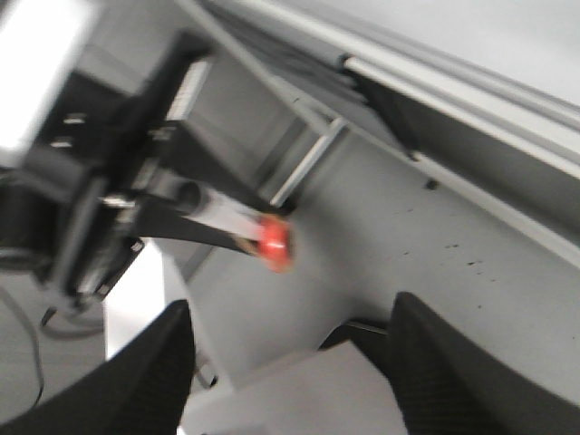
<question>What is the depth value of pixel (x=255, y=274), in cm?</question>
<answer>134.9cm.</answer>
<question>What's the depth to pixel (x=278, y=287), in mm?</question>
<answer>1292mm.</answer>
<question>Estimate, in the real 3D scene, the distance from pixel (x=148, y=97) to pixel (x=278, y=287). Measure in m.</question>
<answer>1.112m.</answer>
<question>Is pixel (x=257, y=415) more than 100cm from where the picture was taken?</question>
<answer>No.</answer>
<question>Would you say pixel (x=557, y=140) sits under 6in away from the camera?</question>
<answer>No.</answer>
